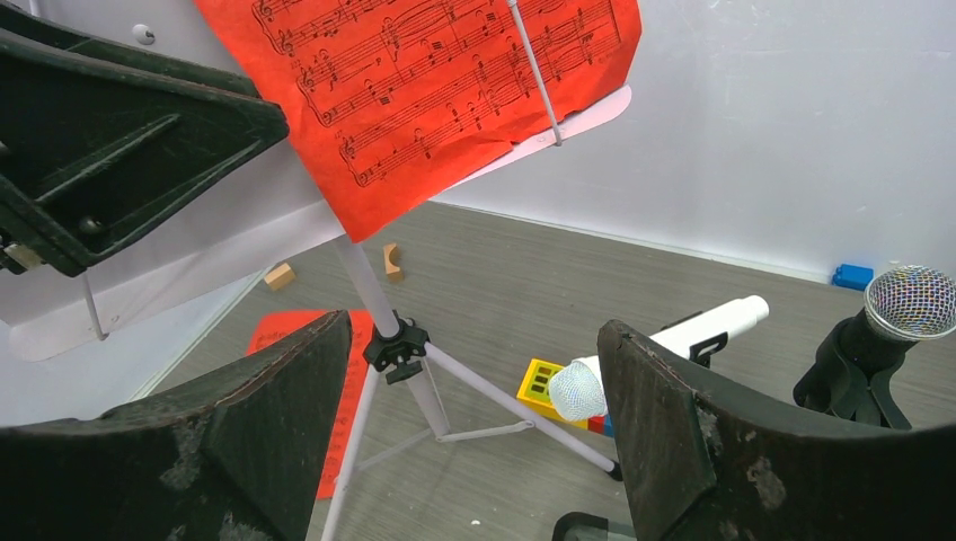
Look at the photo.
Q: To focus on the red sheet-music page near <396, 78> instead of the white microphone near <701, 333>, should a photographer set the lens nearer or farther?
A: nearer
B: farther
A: A
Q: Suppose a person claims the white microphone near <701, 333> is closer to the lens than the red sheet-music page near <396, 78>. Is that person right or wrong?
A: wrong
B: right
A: A
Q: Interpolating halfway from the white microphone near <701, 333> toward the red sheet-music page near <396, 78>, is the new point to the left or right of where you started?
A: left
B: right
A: A
